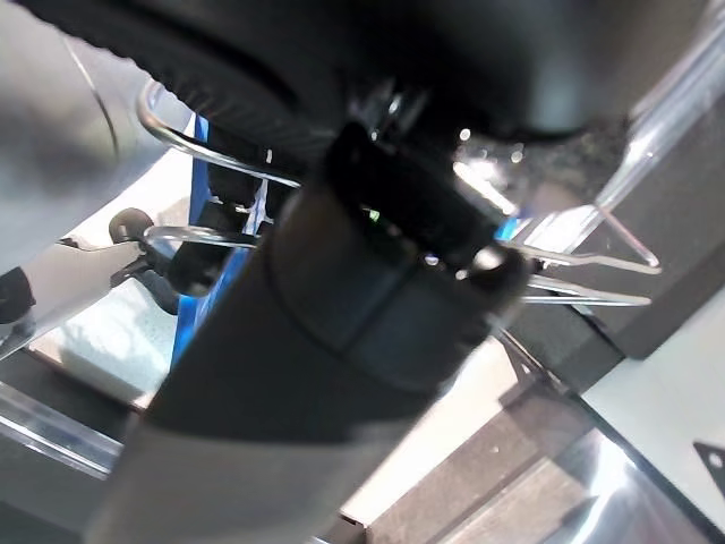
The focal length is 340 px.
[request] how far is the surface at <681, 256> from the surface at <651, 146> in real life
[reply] approximately 16.1 cm
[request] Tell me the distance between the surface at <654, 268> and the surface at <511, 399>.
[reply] approximately 39.3 cm
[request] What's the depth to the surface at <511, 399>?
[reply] approximately 73.3 cm
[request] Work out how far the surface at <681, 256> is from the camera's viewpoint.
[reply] approximately 44.9 cm
